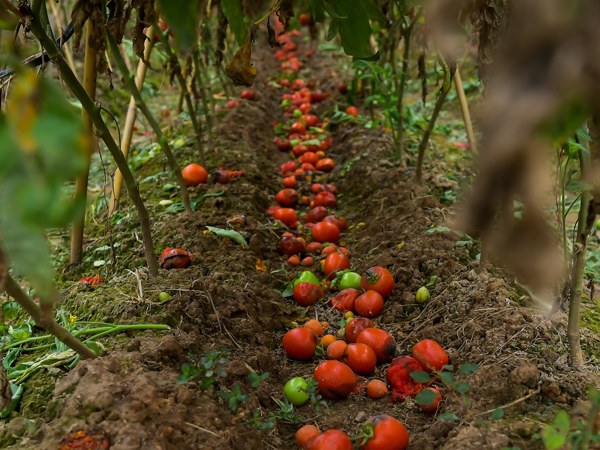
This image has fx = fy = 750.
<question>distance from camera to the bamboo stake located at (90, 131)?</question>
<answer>149 centimetres.</answer>
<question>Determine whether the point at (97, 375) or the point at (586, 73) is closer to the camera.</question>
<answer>The point at (586, 73).</answer>
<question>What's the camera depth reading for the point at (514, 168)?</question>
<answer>46 centimetres.</answer>
